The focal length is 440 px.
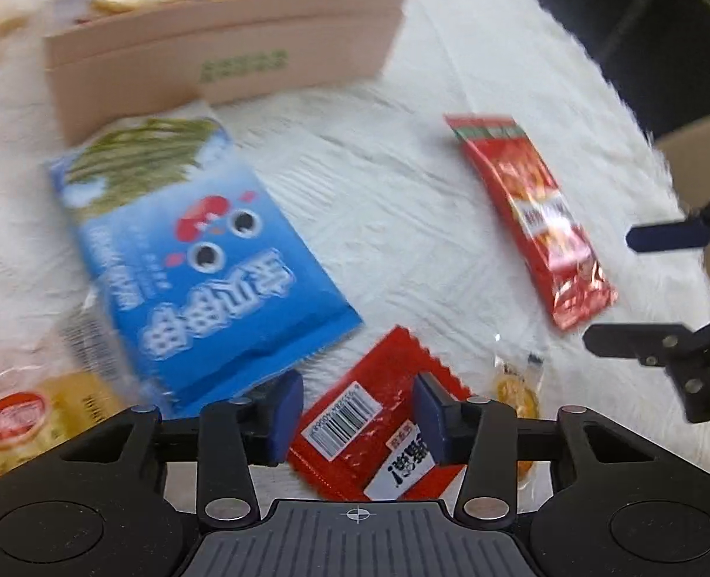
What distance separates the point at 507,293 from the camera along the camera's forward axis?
0.211 m

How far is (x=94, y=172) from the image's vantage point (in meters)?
0.161

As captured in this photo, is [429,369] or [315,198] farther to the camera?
[315,198]

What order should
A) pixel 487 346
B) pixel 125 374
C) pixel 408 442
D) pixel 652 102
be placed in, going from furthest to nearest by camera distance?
pixel 652 102 → pixel 487 346 → pixel 408 442 → pixel 125 374

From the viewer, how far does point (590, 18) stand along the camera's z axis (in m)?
1.694

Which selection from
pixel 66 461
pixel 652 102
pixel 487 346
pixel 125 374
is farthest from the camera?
pixel 652 102

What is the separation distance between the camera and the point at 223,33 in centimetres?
17.8

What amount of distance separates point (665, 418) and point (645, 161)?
242mm

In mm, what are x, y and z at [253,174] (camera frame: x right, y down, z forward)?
(-45, -50, 186)

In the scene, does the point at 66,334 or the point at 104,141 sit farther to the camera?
the point at 104,141

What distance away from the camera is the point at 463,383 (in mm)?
182

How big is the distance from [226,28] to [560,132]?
24.9 cm

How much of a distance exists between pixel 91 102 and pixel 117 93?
0.013 m

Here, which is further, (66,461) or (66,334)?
(66,334)

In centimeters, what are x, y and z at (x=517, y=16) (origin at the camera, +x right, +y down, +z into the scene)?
(18.1, -30.0, 39.5)

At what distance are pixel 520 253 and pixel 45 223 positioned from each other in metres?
0.239

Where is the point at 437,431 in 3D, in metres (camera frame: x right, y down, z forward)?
(0.021, 0.036, 0.106)

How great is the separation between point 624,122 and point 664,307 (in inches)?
8.24

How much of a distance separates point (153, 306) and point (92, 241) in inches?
1.52

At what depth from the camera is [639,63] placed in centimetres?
175.5

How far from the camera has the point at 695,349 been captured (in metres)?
0.134

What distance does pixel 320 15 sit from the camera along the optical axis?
19.9 cm

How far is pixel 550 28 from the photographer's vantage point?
408 mm
